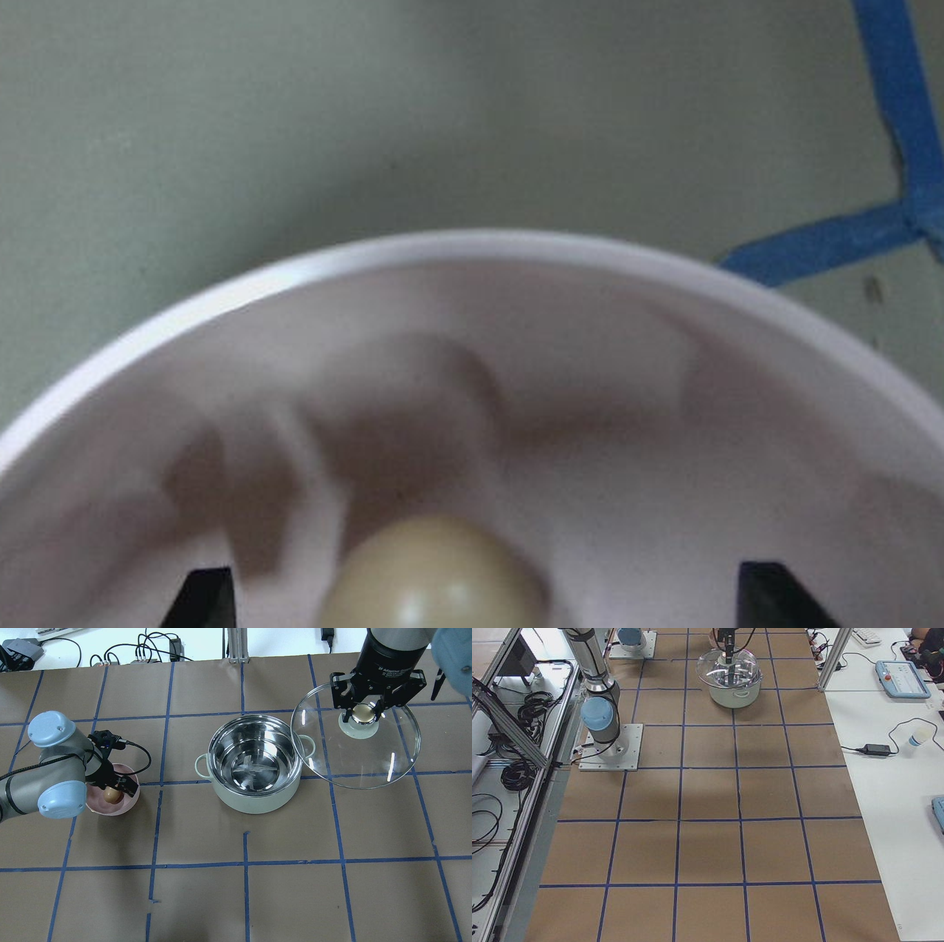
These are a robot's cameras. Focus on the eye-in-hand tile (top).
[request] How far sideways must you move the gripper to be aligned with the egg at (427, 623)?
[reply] 1.0 cm to the left
